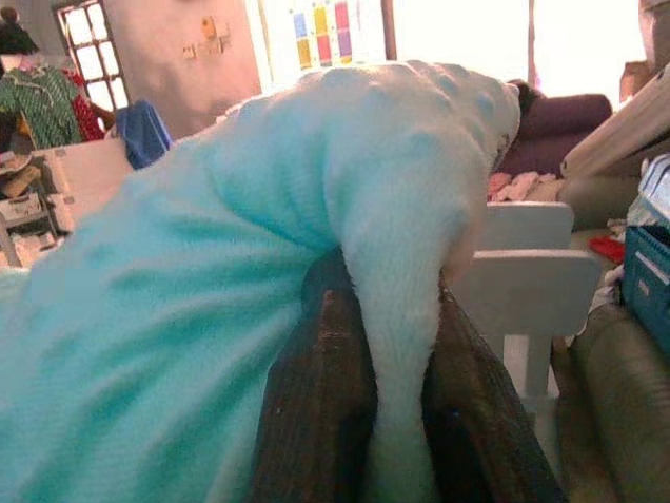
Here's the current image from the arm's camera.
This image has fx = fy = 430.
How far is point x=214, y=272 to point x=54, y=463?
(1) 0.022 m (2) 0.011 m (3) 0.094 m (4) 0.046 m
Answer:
(4) 0.046 m
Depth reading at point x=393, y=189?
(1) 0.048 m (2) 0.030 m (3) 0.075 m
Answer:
(3) 0.075 m
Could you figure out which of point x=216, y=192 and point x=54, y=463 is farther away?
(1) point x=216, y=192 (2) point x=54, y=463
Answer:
(1) point x=216, y=192
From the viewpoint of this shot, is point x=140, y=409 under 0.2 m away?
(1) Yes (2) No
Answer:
(1) Yes
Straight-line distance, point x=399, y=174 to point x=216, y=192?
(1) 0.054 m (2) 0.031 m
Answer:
(1) 0.054 m
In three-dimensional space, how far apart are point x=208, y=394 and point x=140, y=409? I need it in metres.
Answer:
0.013 m
